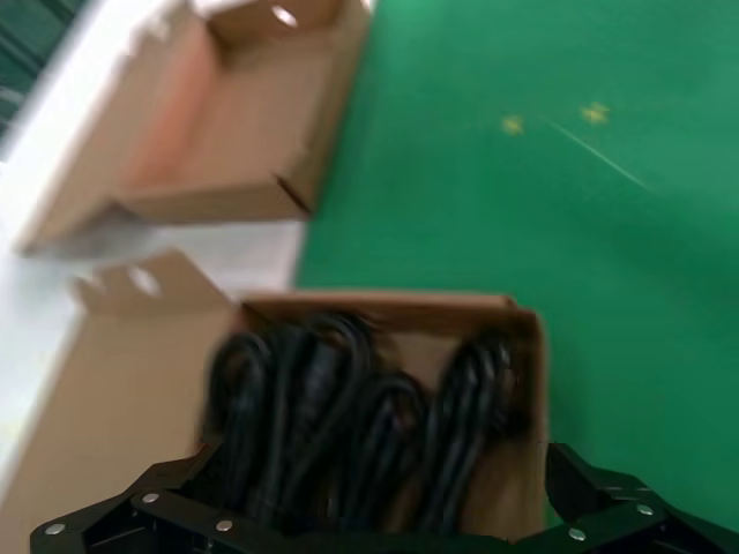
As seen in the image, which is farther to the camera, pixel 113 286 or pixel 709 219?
pixel 113 286

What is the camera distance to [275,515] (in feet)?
0.74

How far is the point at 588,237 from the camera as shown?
0.26 metres

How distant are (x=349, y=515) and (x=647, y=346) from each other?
171mm

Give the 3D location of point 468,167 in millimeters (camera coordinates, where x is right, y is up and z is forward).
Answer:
(72, 75, 319)

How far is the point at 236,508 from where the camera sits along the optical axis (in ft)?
0.80

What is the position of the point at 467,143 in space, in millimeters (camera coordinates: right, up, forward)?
(73, 95, 328)

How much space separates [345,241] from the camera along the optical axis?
0.34m

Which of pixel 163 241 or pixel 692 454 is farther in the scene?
pixel 163 241

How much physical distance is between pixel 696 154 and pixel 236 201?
30.0 centimetres

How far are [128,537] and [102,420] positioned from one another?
10.01 inches

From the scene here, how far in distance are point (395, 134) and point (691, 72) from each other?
197 millimetres

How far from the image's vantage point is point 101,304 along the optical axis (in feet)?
1.18

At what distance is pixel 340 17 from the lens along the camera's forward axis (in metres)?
0.43

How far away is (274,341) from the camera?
27.0 cm

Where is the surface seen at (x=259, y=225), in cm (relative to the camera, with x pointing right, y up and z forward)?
(-8.7, 4.0, 36.8)

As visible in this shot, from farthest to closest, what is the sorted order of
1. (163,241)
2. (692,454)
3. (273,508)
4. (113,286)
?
(163,241), (113,286), (273,508), (692,454)

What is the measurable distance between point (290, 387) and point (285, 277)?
10.8 cm

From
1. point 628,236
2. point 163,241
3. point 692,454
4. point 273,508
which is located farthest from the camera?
point 163,241

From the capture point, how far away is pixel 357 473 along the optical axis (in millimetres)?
230

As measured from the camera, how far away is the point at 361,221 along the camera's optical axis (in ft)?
1.11

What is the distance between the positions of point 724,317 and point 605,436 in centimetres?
8.1

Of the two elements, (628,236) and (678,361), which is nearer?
(678,361)
